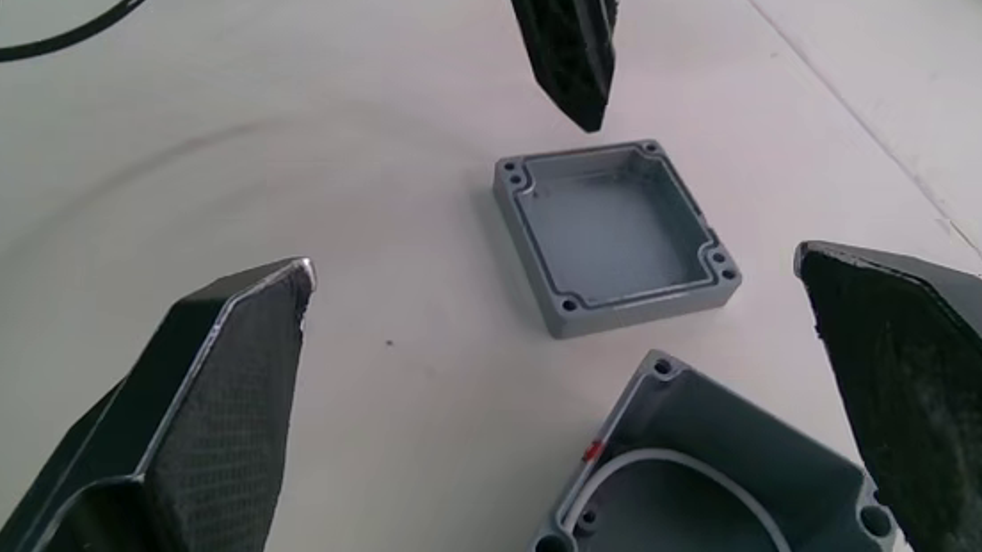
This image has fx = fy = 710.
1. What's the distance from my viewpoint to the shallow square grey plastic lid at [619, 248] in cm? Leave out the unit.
26.6
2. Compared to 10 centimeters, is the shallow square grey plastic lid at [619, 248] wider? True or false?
false
